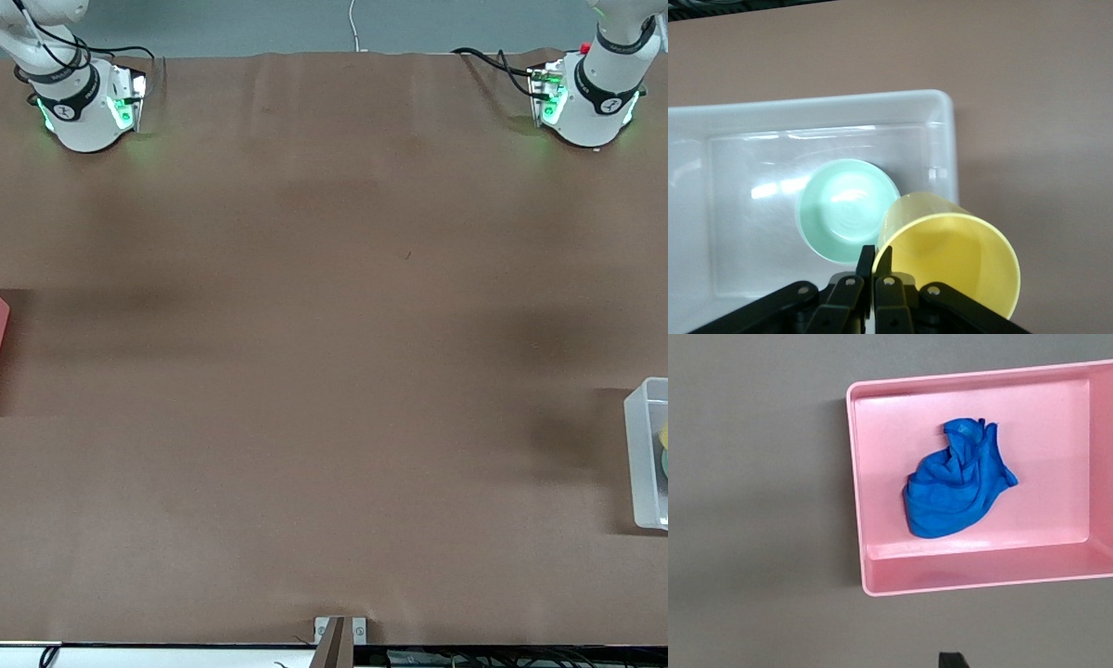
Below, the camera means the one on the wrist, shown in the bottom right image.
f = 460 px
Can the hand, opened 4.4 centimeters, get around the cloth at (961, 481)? No
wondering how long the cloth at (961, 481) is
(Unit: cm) About 15.4 centimeters
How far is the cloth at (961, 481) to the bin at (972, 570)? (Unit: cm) About 11.1 centimeters
